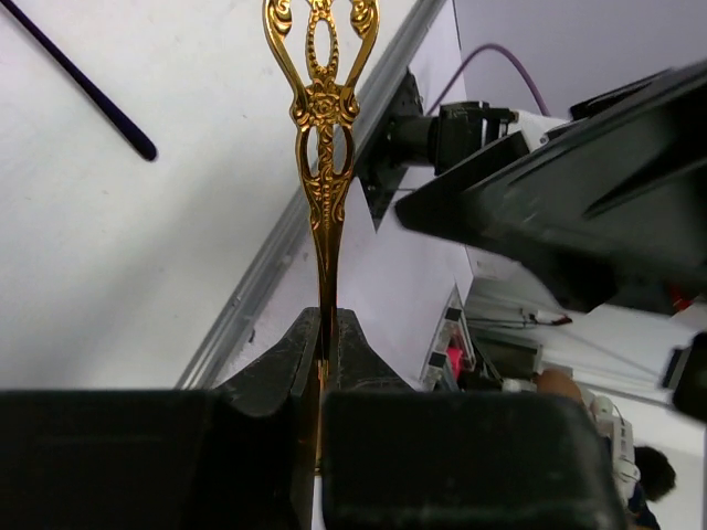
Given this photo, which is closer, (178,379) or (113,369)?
(113,369)

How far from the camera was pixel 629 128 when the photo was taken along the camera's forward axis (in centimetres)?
12.7

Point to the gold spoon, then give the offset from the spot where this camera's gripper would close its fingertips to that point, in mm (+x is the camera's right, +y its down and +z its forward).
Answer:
[324, 123], offset (0, -55, -35)

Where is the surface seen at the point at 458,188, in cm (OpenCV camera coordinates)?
(5.2, -3.7, 19.8)

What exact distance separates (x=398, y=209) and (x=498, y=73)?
65.8 cm

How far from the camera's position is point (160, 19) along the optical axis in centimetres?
27.2

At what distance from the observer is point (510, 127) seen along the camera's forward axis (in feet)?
1.476

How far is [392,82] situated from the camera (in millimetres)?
541

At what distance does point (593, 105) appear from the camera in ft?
0.543

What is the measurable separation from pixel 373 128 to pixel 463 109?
10.8 cm

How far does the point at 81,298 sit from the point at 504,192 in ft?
0.804

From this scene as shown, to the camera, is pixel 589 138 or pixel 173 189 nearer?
pixel 589 138

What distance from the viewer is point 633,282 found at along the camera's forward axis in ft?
0.636

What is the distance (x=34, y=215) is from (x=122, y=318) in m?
0.083

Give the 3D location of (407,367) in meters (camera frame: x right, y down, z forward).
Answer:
(0.109, 0.172, 0.761)

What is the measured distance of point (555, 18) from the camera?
0.628m

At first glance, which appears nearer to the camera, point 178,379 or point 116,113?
point 116,113

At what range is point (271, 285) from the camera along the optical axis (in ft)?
1.325
